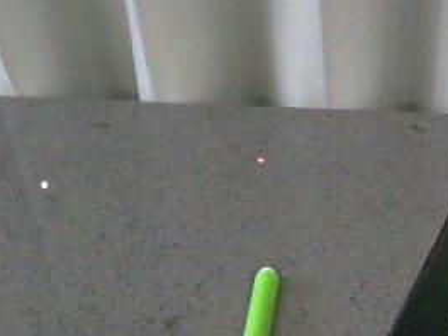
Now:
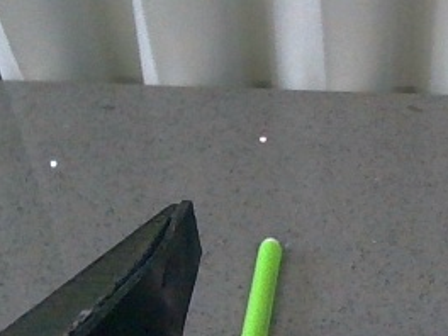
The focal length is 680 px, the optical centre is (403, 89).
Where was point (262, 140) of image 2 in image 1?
[260, 160]
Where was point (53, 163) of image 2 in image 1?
[44, 184]
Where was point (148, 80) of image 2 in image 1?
[144, 96]
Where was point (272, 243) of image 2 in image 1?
[268, 273]
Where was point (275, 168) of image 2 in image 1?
[273, 191]
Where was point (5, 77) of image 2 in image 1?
out of view
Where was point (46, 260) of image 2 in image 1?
[34, 289]
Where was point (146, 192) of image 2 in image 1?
[139, 216]
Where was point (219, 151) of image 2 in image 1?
[215, 173]
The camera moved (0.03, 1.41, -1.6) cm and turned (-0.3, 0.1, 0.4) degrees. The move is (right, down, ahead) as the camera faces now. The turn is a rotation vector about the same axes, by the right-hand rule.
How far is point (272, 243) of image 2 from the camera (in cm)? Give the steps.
Same point in image 1: (268, 273)
Lens distortion: small
With the camera's turn undone = (268, 273) rotated by (0.3, -0.1, -0.4) degrees = (268, 270)
Parallax in y = 270 - 243 = 27 px
Pixels from centre = 270 - 89 = 181 px
Depth = (focal length * move down - pixels from centre * move ahead) / parallax = (680 * 1.41 - 181 * (-1.6)) / 27 = (958.8 - (-289.6)) / 27 = 1248.4 / 27 = 46.2 cm
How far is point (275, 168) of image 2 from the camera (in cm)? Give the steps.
Same point in image 1: (273, 191)
Lens distortion: small
With the camera's turn undone = (273, 191) rotated by (0.3, -0.1, -0.4) degrees = (273, 188)
Parallax in y = 188 - 168 = 20 px
Pixels from centre = 188 - 89 = 99 px
Depth = (focal length * move down - pixels from centre * move ahead) / parallax = (680 * 1.41 - 99 * (-1.6)) / 20 = (958.8 - (-158.4)) / 20 = 1117.2 / 20 = 55.9 cm
